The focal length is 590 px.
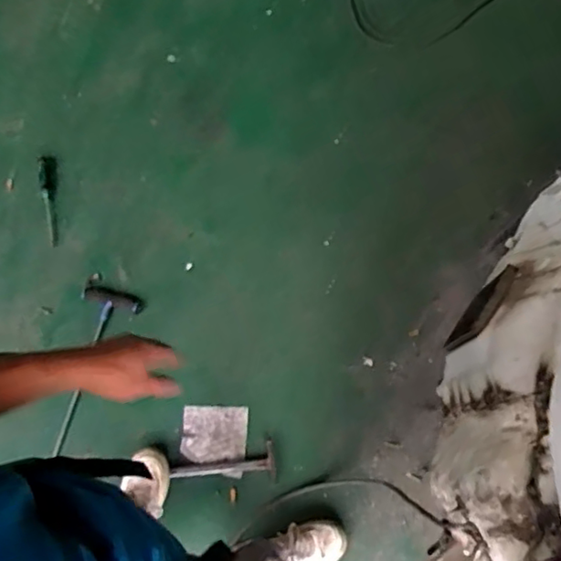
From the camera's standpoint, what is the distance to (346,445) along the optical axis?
1.400 metres

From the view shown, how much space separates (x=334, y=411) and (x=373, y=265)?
0.389 metres

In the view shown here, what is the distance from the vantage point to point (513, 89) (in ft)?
5.653

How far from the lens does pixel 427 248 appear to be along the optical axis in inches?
60.72

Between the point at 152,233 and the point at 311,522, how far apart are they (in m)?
0.830

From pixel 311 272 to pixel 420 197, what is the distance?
36.4 cm

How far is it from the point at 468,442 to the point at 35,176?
137.4cm

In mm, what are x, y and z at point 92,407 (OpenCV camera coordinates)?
(-445, 300, 1392)

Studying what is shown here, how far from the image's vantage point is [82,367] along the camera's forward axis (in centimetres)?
58.6

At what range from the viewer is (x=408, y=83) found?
1.734 meters

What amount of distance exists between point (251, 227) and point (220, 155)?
0.236 metres

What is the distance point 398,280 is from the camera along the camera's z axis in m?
1.525

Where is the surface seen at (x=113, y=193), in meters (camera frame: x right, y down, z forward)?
(-0.466, -0.244, 1.649)

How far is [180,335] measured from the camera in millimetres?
1486

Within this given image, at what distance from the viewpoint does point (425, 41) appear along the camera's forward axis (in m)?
1.773

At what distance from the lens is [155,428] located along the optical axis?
4.637 ft

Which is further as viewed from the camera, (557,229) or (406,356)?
(406,356)

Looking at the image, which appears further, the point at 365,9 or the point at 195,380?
the point at 365,9

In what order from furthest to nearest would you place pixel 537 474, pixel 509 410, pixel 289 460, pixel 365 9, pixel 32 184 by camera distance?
pixel 365 9
pixel 32 184
pixel 289 460
pixel 509 410
pixel 537 474

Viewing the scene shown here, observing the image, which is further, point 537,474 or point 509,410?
point 509,410

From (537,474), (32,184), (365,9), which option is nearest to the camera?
(537,474)

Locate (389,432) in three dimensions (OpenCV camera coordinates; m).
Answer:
(0.258, 0.359, 1.401)

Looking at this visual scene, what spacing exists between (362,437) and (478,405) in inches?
25.53
